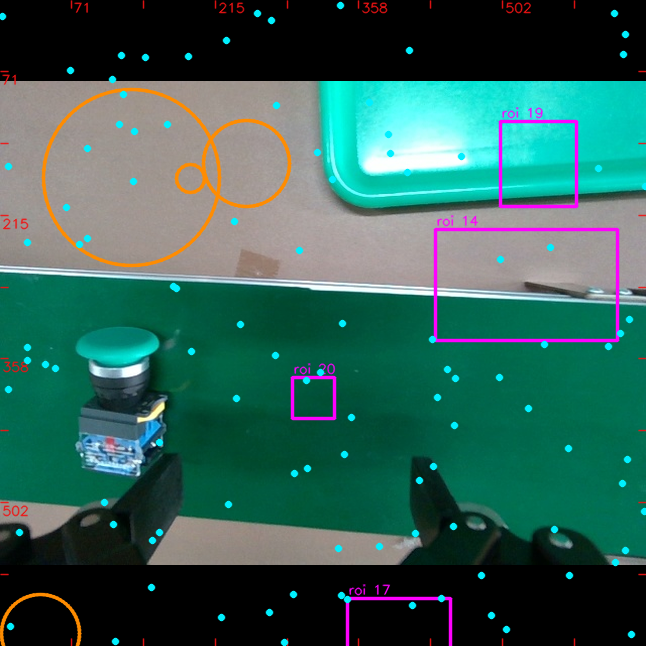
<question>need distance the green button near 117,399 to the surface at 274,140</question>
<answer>19 cm</answer>
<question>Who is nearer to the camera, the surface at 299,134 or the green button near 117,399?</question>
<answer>The green button near 117,399</answer>
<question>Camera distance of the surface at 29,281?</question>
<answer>22 cm</answer>
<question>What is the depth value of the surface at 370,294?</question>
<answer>21 cm</answer>
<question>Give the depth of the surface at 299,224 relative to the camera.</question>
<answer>27 cm</answer>
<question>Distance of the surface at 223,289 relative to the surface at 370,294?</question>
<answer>8 cm</answer>
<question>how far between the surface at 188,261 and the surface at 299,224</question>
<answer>9 cm</answer>
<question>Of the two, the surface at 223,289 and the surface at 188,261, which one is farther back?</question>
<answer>The surface at 188,261</answer>
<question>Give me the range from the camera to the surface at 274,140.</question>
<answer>26 cm</answer>
